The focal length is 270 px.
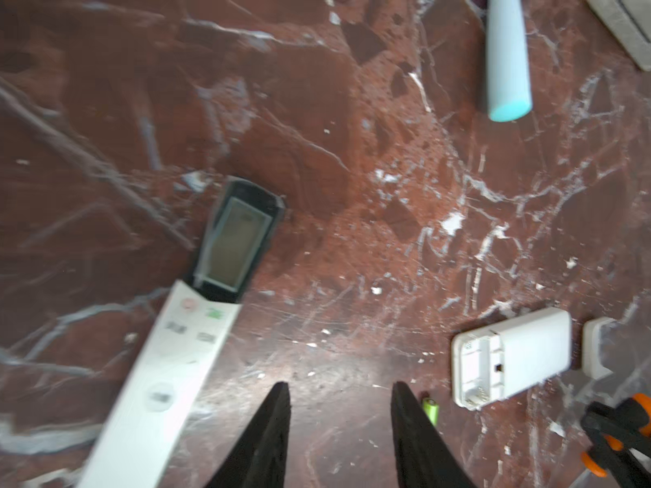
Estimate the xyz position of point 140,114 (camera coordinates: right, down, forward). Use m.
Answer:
(-0.088, -0.058, 0.136)

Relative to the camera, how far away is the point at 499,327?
0.21 metres

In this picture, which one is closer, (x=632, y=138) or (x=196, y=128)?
(x=196, y=128)

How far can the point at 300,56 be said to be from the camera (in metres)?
0.16

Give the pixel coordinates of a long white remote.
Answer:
(172, 359)

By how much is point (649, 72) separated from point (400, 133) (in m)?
0.34

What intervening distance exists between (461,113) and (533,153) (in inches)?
3.39

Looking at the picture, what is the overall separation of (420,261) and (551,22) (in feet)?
0.76

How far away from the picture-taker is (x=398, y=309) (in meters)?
0.19

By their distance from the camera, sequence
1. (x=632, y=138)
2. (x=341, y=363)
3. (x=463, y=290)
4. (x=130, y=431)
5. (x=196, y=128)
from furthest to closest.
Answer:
(x=632, y=138), (x=463, y=290), (x=341, y=363), (x=196, y=128), (x=130, y=431)

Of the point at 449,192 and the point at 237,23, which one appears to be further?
the point at 449,192

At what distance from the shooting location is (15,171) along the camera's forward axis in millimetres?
124

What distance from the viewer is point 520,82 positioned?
0.575 feet

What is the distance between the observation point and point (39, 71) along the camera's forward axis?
4.87 inches

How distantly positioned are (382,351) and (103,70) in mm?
210

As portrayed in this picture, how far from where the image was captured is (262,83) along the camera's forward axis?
0.501 ft

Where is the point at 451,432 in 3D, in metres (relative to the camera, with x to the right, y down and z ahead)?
(0.102, 0.142, 0.215)

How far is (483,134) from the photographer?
0.677 ft
